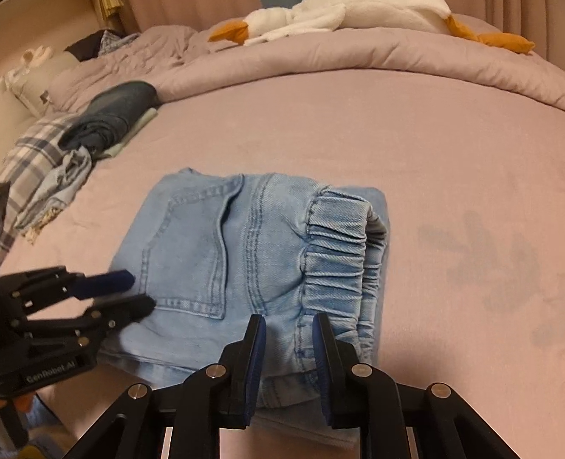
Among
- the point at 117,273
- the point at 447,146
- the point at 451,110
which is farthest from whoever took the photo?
the point at 451,110

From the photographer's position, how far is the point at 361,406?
0.060 meters

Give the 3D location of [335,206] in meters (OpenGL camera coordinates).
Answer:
(0.027, 0.012, -0.132)

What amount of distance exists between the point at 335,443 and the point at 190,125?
0.494 meters

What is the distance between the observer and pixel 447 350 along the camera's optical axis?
121 millimetres

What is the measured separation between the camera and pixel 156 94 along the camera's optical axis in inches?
22.54

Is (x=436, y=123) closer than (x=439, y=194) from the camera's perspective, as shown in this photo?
No

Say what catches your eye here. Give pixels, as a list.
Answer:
- white goose plush [348,9]

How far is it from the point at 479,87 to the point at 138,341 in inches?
24.29

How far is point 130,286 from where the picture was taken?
189 mm

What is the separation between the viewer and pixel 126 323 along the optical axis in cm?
14.5

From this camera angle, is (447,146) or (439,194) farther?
(447,146)

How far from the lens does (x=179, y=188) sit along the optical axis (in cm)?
23.0

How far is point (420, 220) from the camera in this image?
187mm

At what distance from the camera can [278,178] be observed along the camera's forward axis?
6.28 inches

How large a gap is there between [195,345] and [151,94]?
656 mm

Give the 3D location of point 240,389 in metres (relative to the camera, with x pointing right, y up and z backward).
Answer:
(-0.013, -0.048, -0.068)

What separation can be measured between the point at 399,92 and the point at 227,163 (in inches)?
11.43
